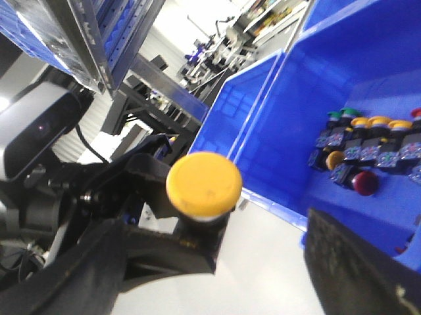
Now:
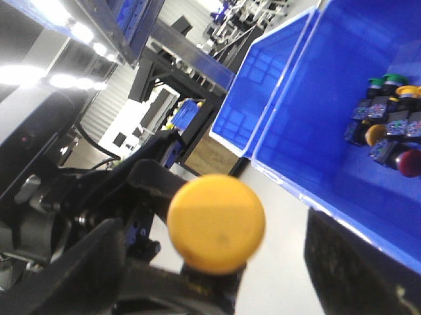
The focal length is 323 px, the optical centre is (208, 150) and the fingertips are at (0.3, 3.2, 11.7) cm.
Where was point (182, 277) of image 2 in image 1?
[174, 236]
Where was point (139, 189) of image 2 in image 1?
[135, 176]
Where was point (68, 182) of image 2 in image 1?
[73, 168]
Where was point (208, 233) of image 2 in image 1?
[198, 188]
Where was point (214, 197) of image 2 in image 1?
[203, 164]
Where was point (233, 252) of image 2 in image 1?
[218, 200]
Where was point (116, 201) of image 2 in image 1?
[114, 187]
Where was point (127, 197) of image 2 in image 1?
[123, 186]
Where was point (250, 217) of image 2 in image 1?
[230, 178]
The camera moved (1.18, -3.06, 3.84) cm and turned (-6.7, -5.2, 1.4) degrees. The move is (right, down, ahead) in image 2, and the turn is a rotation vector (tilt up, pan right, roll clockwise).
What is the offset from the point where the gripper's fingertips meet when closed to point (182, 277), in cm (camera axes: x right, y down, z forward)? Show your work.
Same point in image 1: (174, 236)
Lens distortion: small
With the camera's turn undone = (174, 236) rotated by (6.7, 5.2, -1.4) degrees = (206, 197)
Parallax in y = 197 - 277 = -80 px
Pixels from centre = 197 - 150 = 47 px
Depth = (focal length * move down - pixels from centre * move ahead) / parallax = (323 * (-3.06) - 47 * 3.84) / (-80) = (-988.38 - 180.48) / (-80) = -1168.86 / (-80) = 14.6 cm
Right of the camera = (x - centre x) * depth / focal length = (182 - 208) * 14.6 / 323 = -1.2 cm
Down from the camera = (y - centre y) * depth / focal length = (277 - 150) * 14.6 / 323 = 5.7 cm
From the fingertips = (right, down, depth) - fingertips = (-1.2, 5.7, 14.6) - (0.3, 3.2, 11.7) = (-1.5, 2.5, 2.9) cm
Would closing now pinch that exact spot? no
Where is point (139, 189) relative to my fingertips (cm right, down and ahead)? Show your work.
Same point in image 1: (135, 176)
Lens distortion: small
With the camera's turn undone = (135, 176) rotated by (6.7, 5.2, -1.4) degrees = (166, 139)
Parallax in y = 139 - 189 = -50 px
Pixels from centre = 139 - 150 = -11 px
Depth = (focal length * move down - pixels from centre * move ahead) / parallax = (323 * (-3.06) - (-11) * 3.84) / (-50) = (-988.38 - (-42.24)) / (-50) = -946.14 / (-50) = 18.9 cm
Right of the camera = (x - centre x) * depth / focal length = (139 - 208) * 18.9 / 323 = -4.0 cm
Down from the camera = (y - centre y) * depth / focal length = (189 - 150) * 18.9 / 323 = 2.3 cm
From the fingertips = (right, down, depth) - fingertips = (-4.0, 2.3, 18.9) - (0.3, 3.2, 11.7) = (-4.3, -0.9, 7.2) cm
Would closing now pinch that exact spot? no
